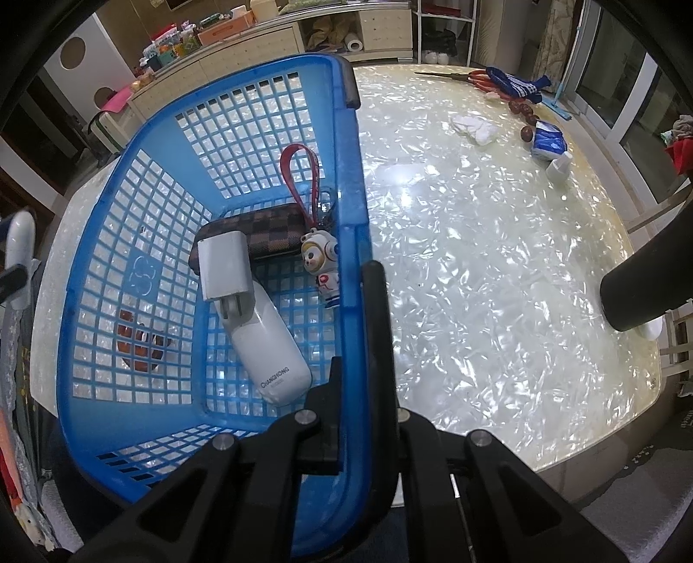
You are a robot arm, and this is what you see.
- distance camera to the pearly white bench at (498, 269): 0.20 metres.
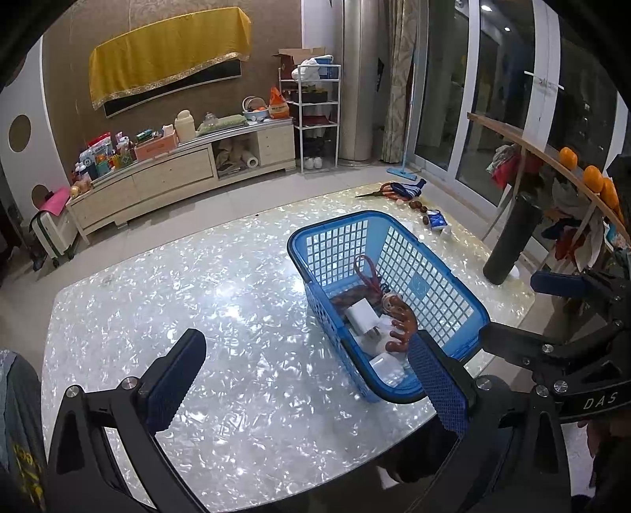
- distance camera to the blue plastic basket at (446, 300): 0.30 metres.
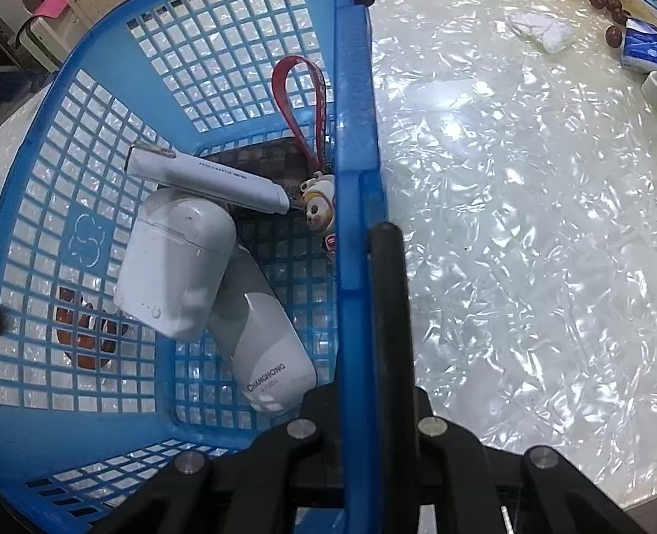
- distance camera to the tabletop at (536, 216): 0.19 metres.
